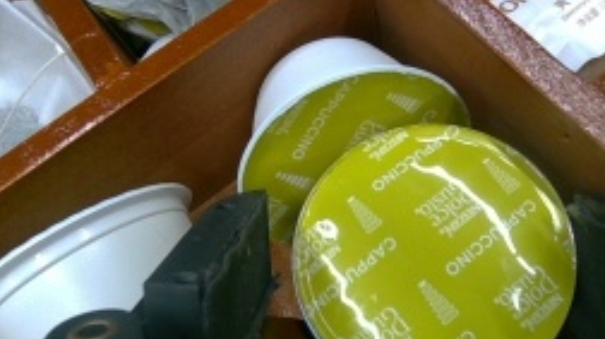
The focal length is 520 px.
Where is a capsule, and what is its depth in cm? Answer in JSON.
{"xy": [433, 258], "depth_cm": 9.1}
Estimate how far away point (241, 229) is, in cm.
8.0
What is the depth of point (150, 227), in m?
0.102
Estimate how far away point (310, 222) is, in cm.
8.8
